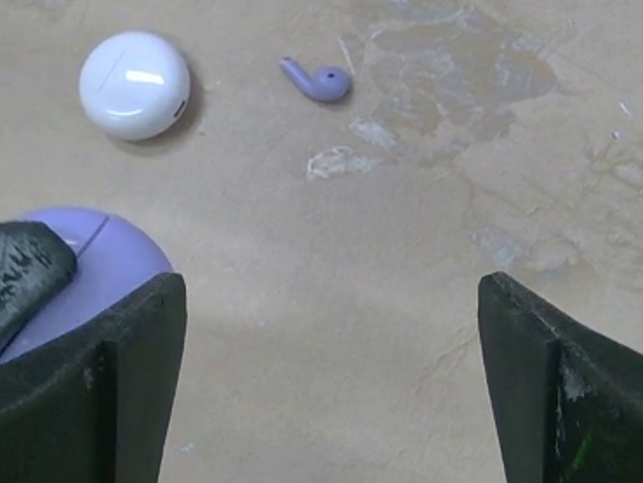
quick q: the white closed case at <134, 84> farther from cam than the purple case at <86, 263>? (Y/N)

Y.

